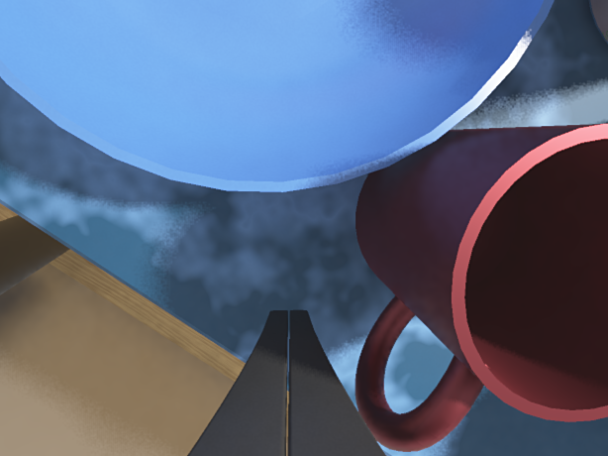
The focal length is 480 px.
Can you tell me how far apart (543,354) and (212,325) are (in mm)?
117

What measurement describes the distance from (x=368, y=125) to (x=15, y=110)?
4.81 inches

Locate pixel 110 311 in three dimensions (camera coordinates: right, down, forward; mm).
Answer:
(-381, 165, 940)

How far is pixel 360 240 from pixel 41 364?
65.9cm

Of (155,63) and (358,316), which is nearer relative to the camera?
(155,63)

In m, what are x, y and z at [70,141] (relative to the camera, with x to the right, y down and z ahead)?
(-0.083, -0.031, 0.170)

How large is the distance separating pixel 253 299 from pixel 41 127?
0.099 m

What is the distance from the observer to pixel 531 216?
0.606 ft

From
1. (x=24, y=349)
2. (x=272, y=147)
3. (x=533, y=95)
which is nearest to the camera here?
(x=272, y=147)

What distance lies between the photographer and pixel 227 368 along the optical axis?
1033 mm

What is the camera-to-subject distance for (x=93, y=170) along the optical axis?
17.3 centimetres

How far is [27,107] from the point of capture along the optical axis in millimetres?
166

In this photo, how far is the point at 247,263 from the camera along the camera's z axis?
0.613 ft

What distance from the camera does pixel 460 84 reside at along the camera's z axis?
0.490ft

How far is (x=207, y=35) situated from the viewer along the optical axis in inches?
6.52

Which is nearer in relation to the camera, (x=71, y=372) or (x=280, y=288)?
(x=280, y=288)

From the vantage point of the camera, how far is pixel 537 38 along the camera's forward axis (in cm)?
18.5
